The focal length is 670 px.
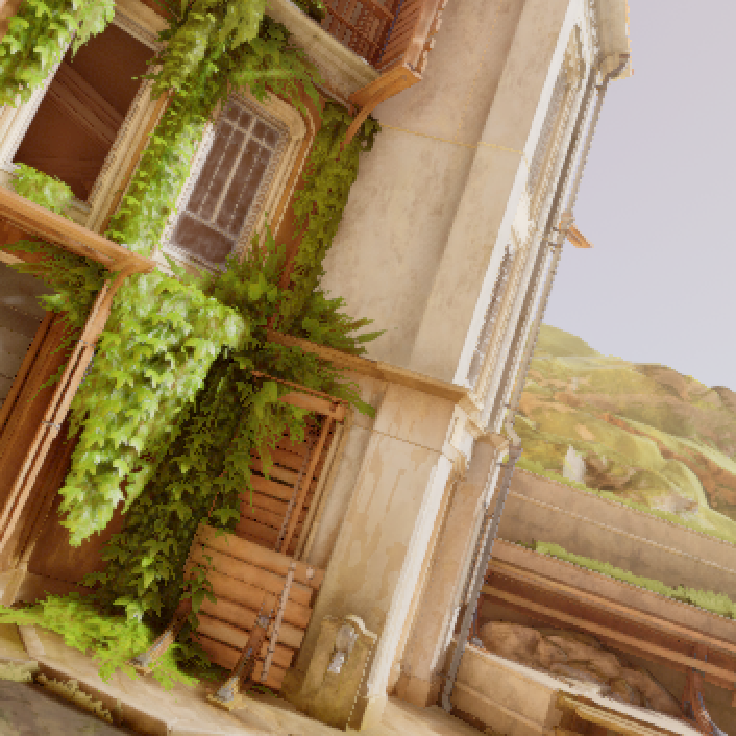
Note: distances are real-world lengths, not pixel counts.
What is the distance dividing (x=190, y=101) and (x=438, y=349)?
4958 mm

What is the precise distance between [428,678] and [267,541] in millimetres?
3845

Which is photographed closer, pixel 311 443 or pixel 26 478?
pixel 26 478

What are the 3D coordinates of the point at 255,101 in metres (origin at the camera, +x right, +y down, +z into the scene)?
(-1.76, -4.13, 10.05)

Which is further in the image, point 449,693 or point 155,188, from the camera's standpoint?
point 449,693

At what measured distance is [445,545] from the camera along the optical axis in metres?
11.4

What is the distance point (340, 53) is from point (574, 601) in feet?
35.2

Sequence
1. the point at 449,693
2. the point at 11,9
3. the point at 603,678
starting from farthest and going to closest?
the point at 603,678 > the point at 449,693 > the point at 11,9

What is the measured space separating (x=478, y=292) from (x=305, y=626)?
17.1ft

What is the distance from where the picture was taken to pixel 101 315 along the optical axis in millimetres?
8201

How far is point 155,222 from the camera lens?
8785 mm

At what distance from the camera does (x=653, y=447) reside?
2336 centimetres

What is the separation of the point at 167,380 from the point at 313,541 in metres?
2.94

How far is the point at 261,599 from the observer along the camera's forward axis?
888cm

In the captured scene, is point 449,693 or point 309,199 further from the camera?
point 449,693

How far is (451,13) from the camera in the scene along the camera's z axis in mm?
11204

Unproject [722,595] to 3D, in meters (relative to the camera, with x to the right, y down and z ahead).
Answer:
(7.31, 4.69, 14.65)

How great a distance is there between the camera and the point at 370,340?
9.87 meters

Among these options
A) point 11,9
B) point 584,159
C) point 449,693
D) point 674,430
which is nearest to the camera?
point 11,9

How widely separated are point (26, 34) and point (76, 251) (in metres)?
2.66

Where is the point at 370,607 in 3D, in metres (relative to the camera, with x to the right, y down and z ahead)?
(0.00, 3.09, 8.78)

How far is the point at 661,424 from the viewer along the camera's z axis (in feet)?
86.4

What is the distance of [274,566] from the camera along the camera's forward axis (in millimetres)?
8977
